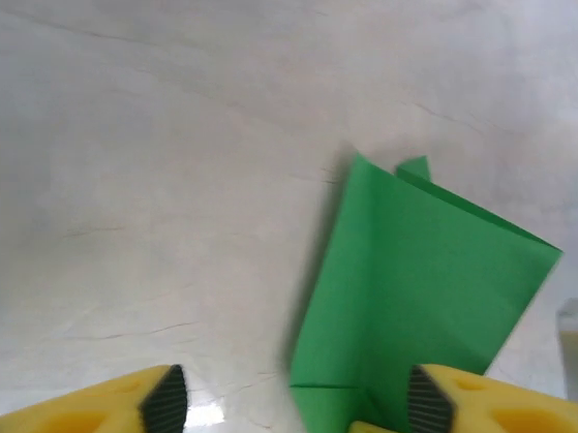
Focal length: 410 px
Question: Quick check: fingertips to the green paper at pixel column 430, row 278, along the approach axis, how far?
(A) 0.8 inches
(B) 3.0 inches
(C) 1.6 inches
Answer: (B)

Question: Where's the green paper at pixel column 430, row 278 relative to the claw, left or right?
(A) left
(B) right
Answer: (B)

